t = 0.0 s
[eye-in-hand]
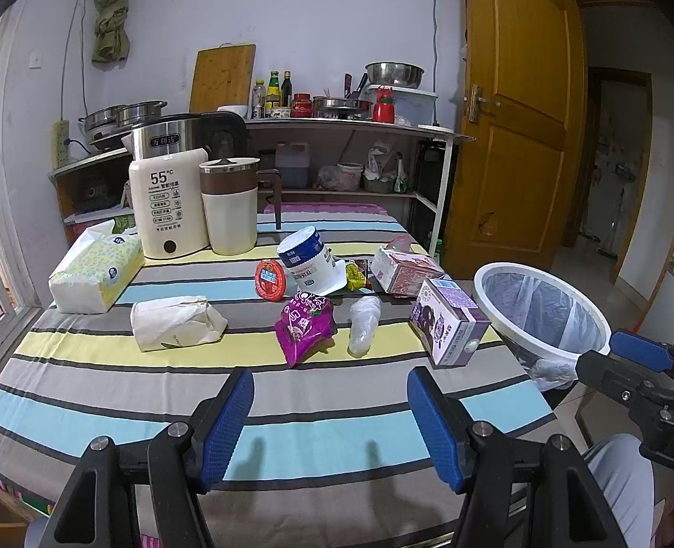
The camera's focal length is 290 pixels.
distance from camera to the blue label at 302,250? 11.2 inches.
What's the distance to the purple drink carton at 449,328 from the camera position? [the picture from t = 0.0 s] 8.7 inches.
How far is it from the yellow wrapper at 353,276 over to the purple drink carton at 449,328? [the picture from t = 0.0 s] 5.3 inches.
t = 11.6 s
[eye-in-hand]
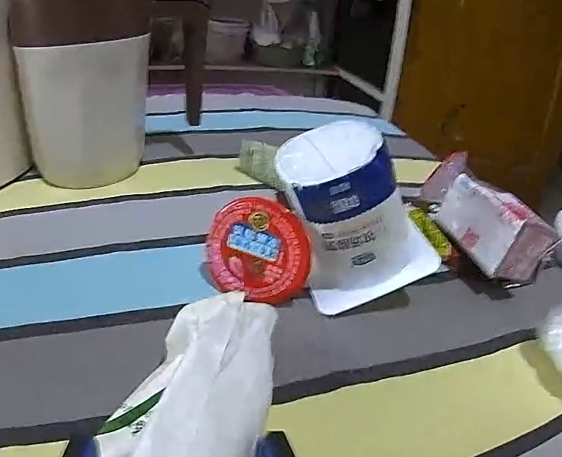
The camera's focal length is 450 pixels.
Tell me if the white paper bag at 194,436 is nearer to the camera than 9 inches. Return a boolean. True
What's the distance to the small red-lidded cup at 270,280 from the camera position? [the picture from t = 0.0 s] 12.2 inches.
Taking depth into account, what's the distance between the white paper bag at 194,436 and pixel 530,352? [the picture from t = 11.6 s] 7.4 inches.
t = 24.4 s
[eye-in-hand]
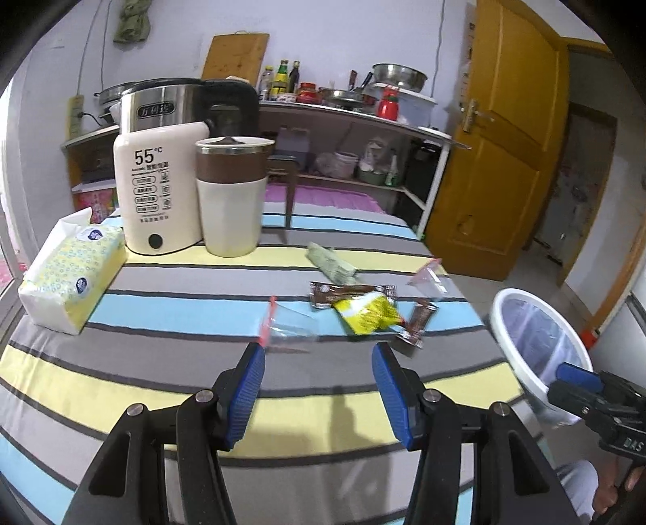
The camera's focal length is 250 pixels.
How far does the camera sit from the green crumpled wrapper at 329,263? 11.0 inches.
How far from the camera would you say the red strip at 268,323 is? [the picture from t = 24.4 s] 8.2 inches.
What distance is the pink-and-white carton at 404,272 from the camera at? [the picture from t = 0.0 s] 12.0 inches.
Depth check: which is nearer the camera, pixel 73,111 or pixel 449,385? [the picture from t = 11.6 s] Pixel 449,385.
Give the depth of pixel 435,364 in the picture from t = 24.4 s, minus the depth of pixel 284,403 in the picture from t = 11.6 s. 2.0 inches.
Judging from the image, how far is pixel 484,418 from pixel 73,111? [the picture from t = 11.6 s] 10.3 inches.
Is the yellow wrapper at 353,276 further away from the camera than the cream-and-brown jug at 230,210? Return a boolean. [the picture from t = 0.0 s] False
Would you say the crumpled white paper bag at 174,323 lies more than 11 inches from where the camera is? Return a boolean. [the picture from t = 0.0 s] False
